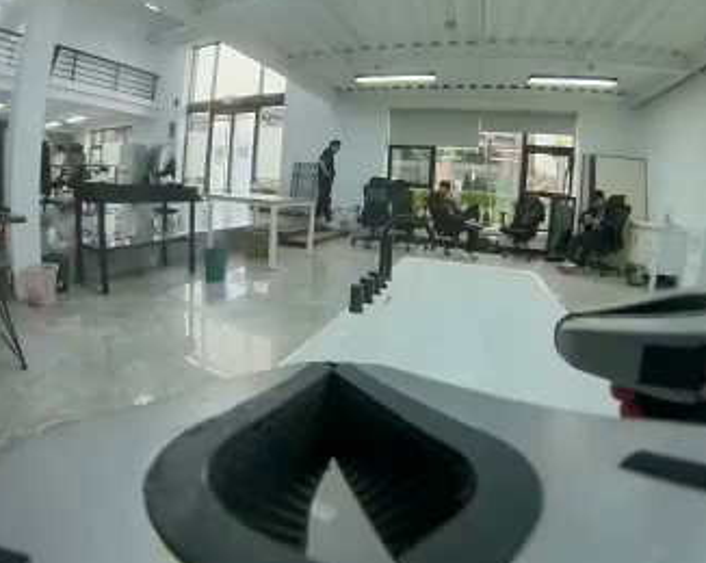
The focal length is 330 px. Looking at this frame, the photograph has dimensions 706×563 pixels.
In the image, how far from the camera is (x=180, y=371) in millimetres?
1548

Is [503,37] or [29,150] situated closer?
[29,150]

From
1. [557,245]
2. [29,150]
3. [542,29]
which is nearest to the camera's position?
[29,150]

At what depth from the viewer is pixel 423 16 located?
8.917 ft

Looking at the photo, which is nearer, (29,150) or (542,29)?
(29,150)

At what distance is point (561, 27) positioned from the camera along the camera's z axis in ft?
8.222

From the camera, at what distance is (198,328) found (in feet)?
6.568

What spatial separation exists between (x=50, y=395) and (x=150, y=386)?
0.449 m

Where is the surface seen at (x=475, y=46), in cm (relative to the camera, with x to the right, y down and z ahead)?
(160.1, -282.4, 324.1)

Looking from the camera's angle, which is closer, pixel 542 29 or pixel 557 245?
pixel 542 29

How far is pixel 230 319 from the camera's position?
7.219 ft

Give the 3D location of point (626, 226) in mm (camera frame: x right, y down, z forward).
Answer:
(4069, -592, 4066)

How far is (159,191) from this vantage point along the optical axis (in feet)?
7.906

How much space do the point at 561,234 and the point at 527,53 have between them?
2948mm

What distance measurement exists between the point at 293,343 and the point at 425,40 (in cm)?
377.1

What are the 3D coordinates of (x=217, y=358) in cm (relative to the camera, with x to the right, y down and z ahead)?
(-72.2, 44.0, 172.6)

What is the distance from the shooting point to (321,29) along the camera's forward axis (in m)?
3.133

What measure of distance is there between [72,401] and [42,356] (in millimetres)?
459

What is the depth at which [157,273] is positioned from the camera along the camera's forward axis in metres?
2.813

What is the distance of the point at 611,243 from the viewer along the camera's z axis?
4195 millimetres

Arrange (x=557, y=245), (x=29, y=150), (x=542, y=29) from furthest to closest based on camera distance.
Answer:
(x=557, y=245), (x=542, y=29), (x=29, y=150)

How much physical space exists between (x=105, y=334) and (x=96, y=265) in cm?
106.7

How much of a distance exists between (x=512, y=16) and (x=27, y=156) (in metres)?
4.518
